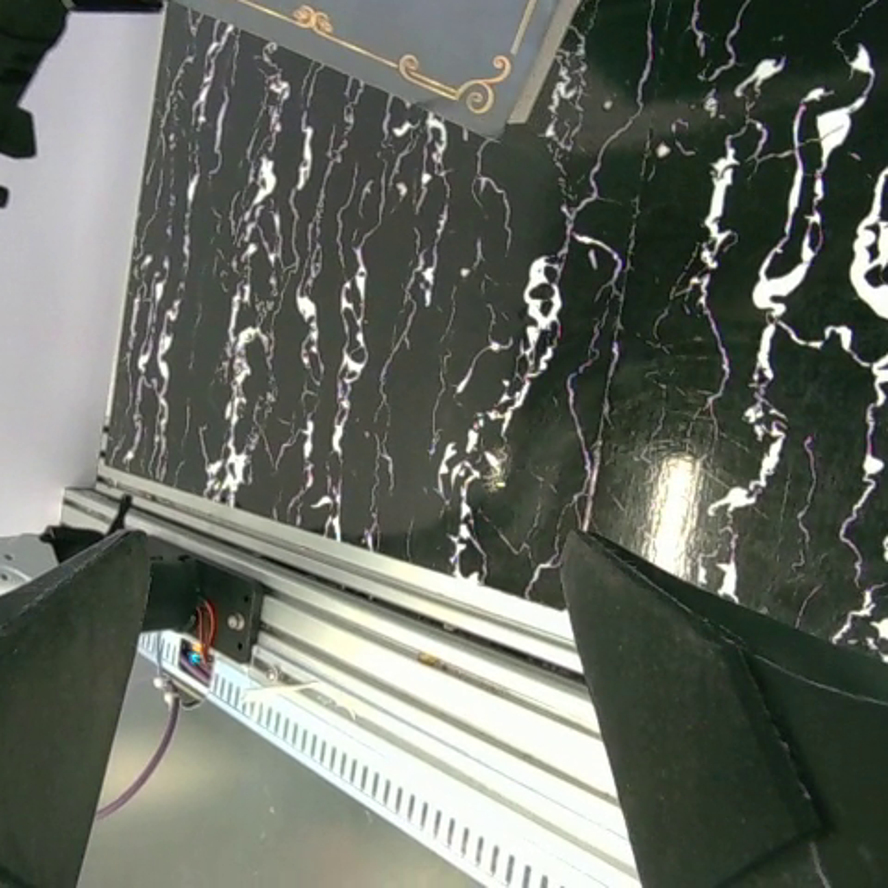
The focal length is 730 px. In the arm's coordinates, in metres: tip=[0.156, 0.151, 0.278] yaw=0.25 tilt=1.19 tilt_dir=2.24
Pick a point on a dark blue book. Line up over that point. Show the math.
Dark blue book: at (468, 60)
Going straight down, the gripper lands at: (770, 549)
Offset right in the image ≈ -0.011 m
Offset up in the image ≈ 0.147 m
Image right, in the arm's axes = (cos(yaw), sin(yaw)) = (cos(0.25), sin(0.25)) = (0.969, 0.247)
Image up, in the arm's axes = (-sin(yaw), cos(yaw)) = (-0.247, 0.969)
Move = offset right × image right + offset up × image up = -0.011 × (0.969, 0.247) + 0.147 × (-0.247, 0.969) = (-0.047, 0.140) m
New position = tip + move = (0.156, 0.151) + (-0.047, 0.140) = (0.109, 0.291) m
Length of the move = √((-0.047)² + 0.140²) = 0.148 m
Lined up before the move (within 0.02 m)? 0.148 ≥ 0.02, so no
